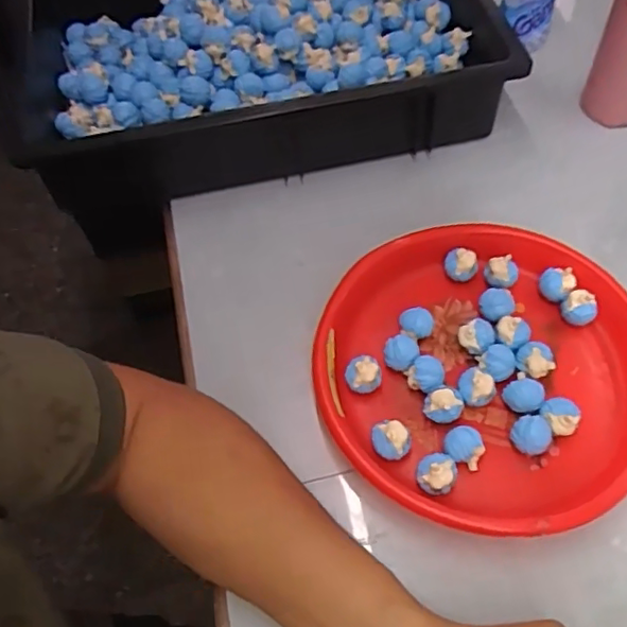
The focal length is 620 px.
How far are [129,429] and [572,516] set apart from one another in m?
0.290

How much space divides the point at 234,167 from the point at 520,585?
41.7 cm

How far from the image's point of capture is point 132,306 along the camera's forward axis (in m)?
1.290

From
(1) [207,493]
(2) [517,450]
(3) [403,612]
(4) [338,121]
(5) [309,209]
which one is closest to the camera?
(3) [403,612]

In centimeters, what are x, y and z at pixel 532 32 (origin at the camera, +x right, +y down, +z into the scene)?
(24.1, -30.6, 67.2)

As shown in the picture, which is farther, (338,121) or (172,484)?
(338,121)

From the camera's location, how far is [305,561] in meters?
0.348

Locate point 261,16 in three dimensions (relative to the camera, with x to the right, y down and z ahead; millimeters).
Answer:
(-47, -288, 621)

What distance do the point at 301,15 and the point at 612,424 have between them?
0.463m

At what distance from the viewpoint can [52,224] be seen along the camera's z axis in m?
1.579

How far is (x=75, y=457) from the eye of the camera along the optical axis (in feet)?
1.204

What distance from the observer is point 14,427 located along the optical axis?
1.085 ft

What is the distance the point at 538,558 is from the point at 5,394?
13.36 inches

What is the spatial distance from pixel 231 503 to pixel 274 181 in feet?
1.090

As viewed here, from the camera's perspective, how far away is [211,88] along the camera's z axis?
607 millimetres

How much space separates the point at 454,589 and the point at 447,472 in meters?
0.075

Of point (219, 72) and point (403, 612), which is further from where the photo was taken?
point (219, 72)

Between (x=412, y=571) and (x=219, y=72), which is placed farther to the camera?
(x=219, y=72)

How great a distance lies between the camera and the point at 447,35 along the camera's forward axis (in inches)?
24.59

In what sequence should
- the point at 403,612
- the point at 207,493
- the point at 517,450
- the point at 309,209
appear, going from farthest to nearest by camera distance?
the point at 309,209 → the point at 517,450 → the point at 207,493 → the point at 403,612

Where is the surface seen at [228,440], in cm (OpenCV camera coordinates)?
(-5.2, 8.1, 39.7)

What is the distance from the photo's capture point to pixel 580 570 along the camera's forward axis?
0.395 metres

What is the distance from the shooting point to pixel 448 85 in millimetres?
541
